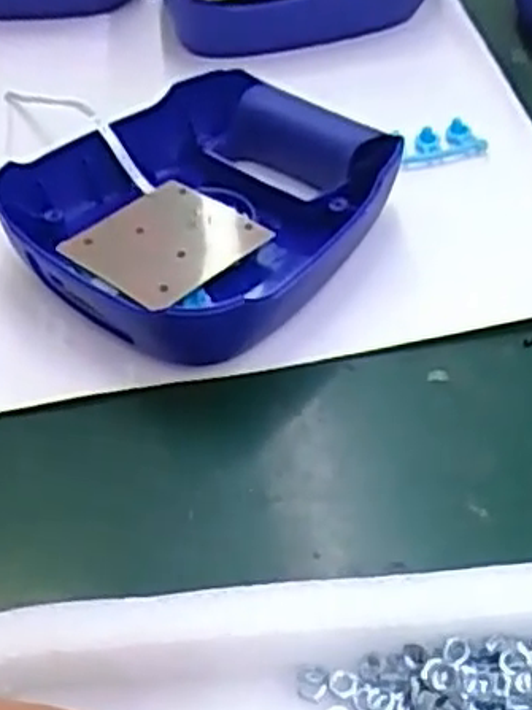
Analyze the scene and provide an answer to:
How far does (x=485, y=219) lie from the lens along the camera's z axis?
1.761 feet

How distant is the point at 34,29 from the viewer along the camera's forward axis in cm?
70.1

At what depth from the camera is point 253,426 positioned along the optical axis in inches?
16.61

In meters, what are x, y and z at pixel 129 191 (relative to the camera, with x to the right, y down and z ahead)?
(-0.074, -0.085, 0.516)

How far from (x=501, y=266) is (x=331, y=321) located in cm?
12.0

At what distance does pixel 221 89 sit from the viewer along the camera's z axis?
1.778 feet

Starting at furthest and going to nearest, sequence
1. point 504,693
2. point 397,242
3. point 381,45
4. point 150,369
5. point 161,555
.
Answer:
point 381,45 > point 397,242 > point 150,369 > point 161,555 > point 504,693

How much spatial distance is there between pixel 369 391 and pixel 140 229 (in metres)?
0.145

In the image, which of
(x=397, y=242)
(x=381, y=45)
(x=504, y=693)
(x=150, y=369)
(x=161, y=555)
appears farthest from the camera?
(x=381, y=45)

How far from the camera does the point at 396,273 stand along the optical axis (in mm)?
524

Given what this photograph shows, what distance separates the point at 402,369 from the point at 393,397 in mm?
18

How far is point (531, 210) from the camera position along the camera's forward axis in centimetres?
51.7

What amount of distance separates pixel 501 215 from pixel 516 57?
0.128 m

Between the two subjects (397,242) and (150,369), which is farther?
(397,242)

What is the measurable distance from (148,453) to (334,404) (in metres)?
0.087

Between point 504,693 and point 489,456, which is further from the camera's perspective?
point 489,456

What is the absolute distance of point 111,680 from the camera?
0.986 ft

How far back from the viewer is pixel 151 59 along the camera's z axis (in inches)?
26.33

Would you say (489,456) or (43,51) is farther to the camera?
(43,51)

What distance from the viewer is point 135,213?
19.23 inches

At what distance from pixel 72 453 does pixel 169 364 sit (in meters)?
0.061

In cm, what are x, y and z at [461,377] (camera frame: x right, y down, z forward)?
(8.9, 1.2, 43.1)

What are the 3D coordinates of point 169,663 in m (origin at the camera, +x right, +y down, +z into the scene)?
(-0.033, 0.104, 0.299)
